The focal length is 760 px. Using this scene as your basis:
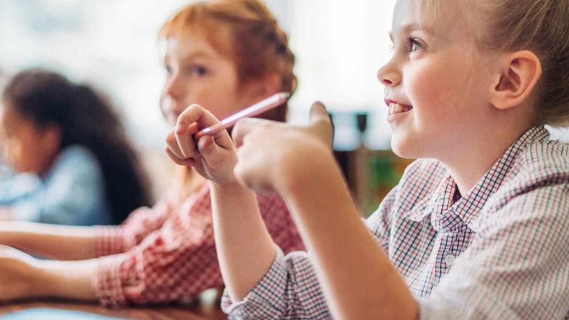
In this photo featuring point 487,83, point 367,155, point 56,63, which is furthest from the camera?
point 56,63

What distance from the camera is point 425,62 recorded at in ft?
2.79

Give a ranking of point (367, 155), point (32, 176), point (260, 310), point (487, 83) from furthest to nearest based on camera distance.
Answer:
1. point (367, 155)
2. point (32, 176)
3. point (260, 310)
4. point (487, 83)

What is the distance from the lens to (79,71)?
4192 mm

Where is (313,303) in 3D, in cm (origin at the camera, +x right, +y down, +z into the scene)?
(4, 19, 103)

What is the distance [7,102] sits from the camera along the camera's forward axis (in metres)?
2.36

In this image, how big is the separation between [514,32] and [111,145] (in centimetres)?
174

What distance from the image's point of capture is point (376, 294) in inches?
26.2

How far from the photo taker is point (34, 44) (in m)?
4.21

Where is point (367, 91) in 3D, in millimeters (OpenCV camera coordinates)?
(510, -420, 4681)

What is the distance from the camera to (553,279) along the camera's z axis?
0.73 m

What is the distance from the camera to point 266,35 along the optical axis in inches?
55.1

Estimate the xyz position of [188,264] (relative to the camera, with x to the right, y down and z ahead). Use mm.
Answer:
(-156, 170, 1248)

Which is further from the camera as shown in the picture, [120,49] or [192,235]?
[120,49]

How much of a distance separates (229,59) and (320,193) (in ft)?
2.41

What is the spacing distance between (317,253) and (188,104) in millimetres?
702

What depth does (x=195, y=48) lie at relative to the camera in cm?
135

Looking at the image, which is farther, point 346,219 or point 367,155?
point 367,155

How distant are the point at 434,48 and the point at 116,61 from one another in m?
3.71

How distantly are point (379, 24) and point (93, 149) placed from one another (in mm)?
2643

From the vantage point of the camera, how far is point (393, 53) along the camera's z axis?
913 mm

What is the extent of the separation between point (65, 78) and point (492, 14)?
1.90 m

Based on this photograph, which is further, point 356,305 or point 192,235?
point 192,235
